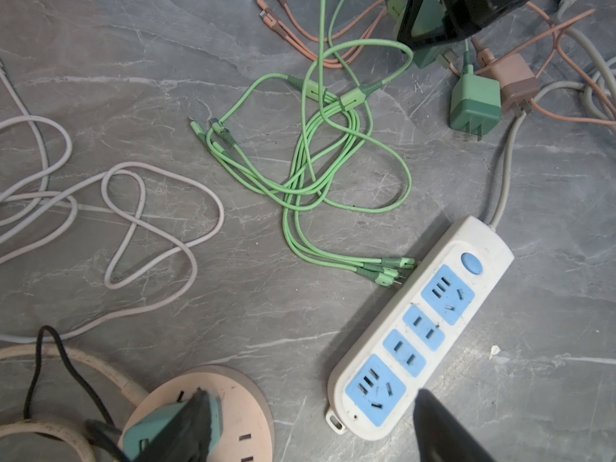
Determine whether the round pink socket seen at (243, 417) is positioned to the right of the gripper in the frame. No.
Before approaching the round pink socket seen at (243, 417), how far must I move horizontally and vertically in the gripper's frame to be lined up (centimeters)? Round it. 5 cm left; 10 cm down.
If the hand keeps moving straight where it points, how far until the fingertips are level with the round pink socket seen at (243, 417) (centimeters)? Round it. 6 cm.
